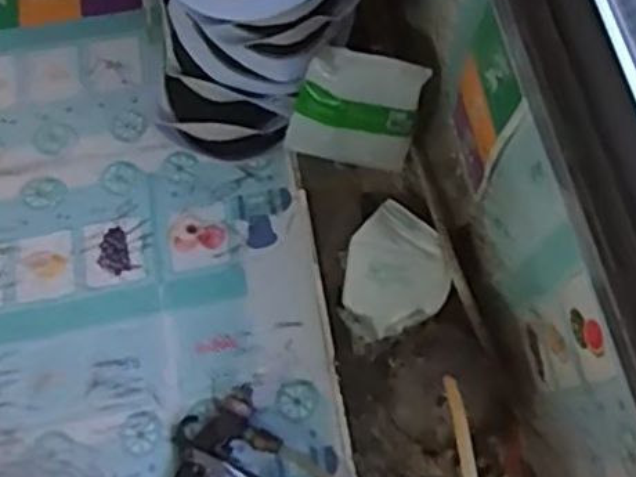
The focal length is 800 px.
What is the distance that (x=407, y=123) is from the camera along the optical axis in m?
0.812

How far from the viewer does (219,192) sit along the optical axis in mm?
868

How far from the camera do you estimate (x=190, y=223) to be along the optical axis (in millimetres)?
860

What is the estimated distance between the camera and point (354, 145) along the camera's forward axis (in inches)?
33.58

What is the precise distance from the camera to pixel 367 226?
2.719 feet

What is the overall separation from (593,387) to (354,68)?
393 mm

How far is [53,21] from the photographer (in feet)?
3.141

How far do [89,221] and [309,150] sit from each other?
9.66 inches

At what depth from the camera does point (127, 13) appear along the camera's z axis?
94.7 centimetres

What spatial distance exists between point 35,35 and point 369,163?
0.436 m

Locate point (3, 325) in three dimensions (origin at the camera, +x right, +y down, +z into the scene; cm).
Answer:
(-31.6, 8.2, 85.0)

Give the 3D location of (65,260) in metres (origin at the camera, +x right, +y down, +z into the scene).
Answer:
(-0.261, 0.018, 0.862)

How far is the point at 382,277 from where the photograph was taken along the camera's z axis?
31.96 inches

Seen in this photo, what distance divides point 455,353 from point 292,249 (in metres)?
0.229

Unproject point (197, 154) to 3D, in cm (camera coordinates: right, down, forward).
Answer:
(-13.1, -9.6, 88.1)

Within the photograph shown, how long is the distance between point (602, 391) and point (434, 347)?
0.577ft

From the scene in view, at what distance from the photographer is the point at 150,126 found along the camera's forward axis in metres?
0.894

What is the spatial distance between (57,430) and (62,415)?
14mm
